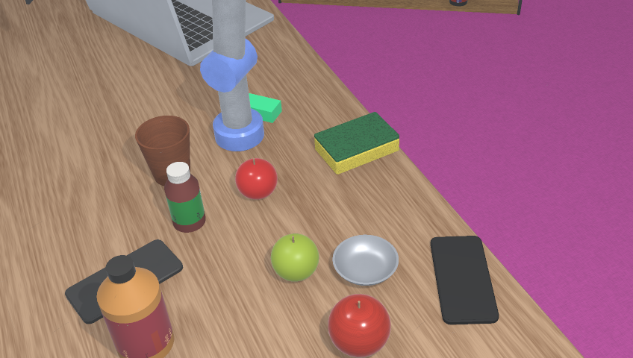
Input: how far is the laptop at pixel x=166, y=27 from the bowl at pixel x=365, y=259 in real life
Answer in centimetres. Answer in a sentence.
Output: distance from the bowl at pixel x=365, y=259 to the laptop at pixel x=166, y=27 is roughly 60 cm
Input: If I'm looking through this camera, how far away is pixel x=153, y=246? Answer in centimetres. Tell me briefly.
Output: Looking through the camera, pixel x=153, y=246 is about 100 cm away.
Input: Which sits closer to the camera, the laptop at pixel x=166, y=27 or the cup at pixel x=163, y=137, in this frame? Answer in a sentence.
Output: Comparing how far the laptop at pixel x=166, y=27 and the cup at pixel x=163, y=137 are from the camera, the nearer is the cup.
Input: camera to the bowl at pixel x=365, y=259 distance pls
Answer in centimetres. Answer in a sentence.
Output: The bowl at pixel x=365, y=259 is at a depth of 97 cm.
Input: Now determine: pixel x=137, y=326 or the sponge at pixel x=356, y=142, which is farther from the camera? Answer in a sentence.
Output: As for pixel x=137, y=326 and the sponge at pixel x=356, y=142, the farther away is the sponge at pixel x=356, y=142.
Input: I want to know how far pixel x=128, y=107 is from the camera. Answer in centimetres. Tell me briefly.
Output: Pixel x=128, y=107 is at a depth of 126 cm.
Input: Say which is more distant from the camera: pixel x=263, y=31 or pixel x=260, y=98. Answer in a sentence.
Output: Ranking pixel x=263, y=31 and pixel x=260, y=98 by depth, the farther comes out as pixel x=263, y=31.
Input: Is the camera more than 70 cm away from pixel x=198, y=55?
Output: Yes
